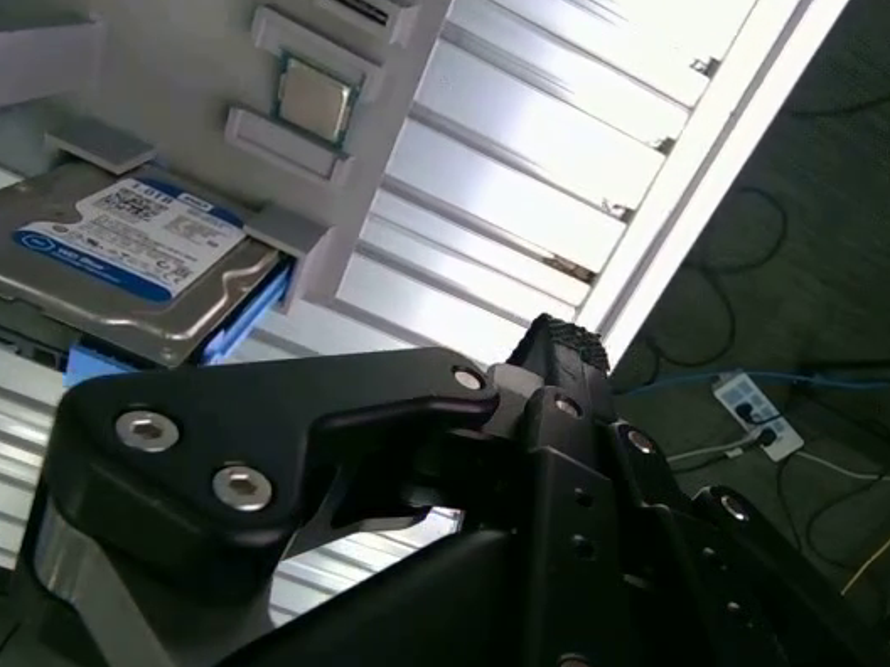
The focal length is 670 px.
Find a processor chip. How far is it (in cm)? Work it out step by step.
Pixel: (312, 100)
Edges: (281, 86), (348, 118)
Apparent size = √((348 - 281)² + (118 - 86)²) = 74 px
Real size ≈ 3.3 cm
Distance = focal length · real size / apparent size = 670 · 3.3 / 74 = 29.9 cm
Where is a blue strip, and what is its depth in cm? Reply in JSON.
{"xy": [223, 344], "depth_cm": 27.2}
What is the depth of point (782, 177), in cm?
113.2
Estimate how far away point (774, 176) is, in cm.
113.1
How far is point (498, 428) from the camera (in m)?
0.12
